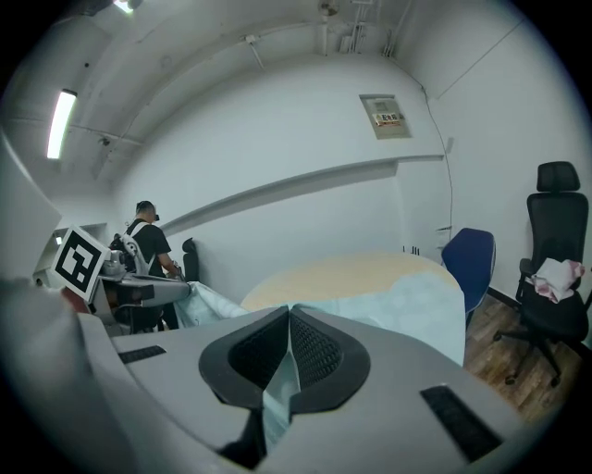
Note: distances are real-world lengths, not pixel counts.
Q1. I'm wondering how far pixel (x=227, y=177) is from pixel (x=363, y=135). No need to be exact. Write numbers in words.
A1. One hundred thirty-four centimetres.

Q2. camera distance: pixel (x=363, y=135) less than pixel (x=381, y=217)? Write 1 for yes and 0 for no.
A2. 1

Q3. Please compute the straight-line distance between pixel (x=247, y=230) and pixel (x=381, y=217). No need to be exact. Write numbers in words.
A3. One hundred forty centimetres.

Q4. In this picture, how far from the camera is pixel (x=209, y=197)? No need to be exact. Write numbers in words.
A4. One hundred twenty-eight centimetres.

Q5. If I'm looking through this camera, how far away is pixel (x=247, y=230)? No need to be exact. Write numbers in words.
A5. One hundred forty-five centimetres.

